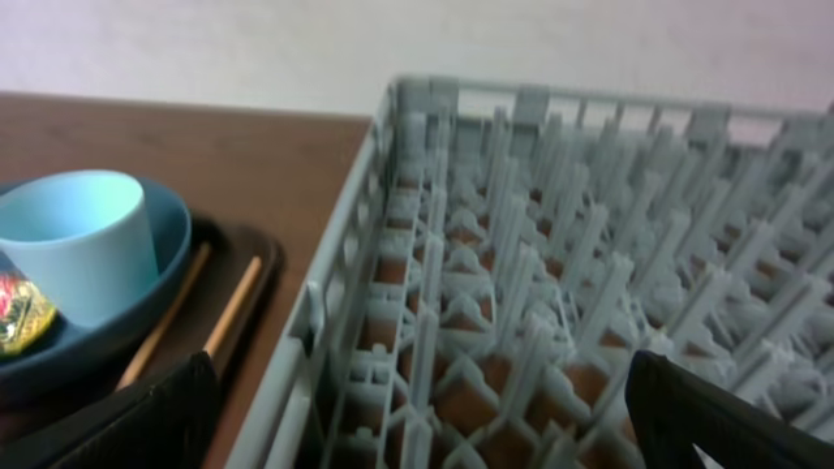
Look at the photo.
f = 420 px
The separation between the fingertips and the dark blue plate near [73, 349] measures 22.2 cm.
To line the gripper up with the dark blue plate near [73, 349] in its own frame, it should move 18.1 cm to the left and 7.8 cm down.
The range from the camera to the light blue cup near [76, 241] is 22.5 cm.
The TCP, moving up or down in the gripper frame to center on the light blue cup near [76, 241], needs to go 2.7 cm down.
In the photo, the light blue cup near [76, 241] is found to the left of the gripper.
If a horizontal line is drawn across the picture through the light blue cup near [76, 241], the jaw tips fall below it.
